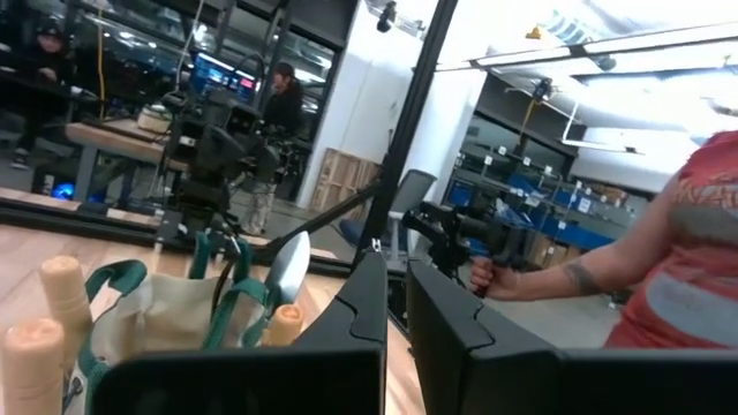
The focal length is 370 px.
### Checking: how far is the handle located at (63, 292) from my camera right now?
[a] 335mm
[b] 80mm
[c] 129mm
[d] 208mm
[d]

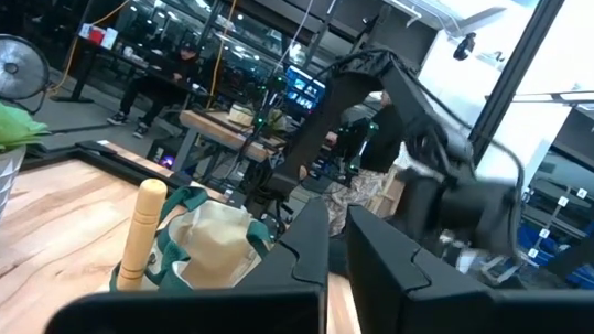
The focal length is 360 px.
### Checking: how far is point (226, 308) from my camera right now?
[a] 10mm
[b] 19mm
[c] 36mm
[c]

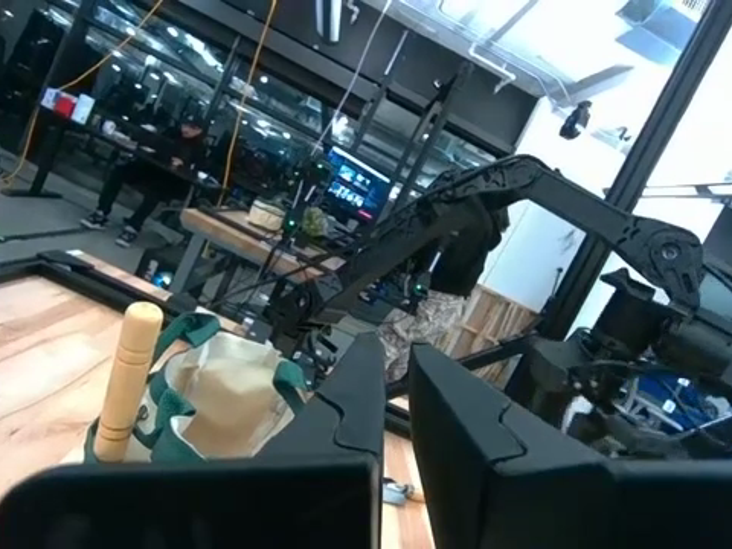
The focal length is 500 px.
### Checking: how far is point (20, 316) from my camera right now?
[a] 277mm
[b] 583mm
[b]

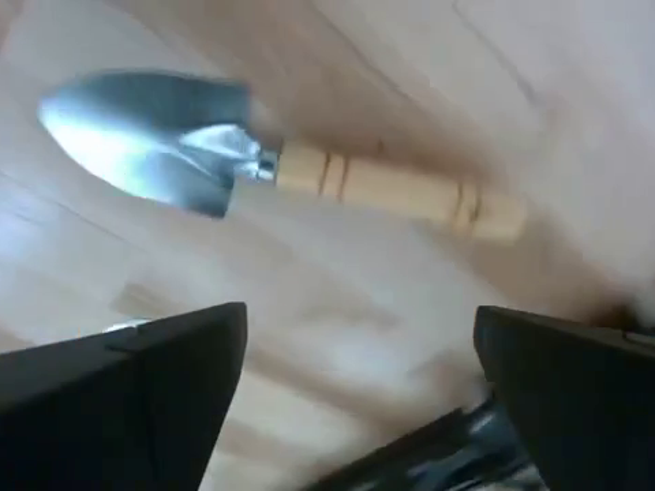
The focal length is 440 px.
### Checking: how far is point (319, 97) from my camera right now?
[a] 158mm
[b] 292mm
[a]

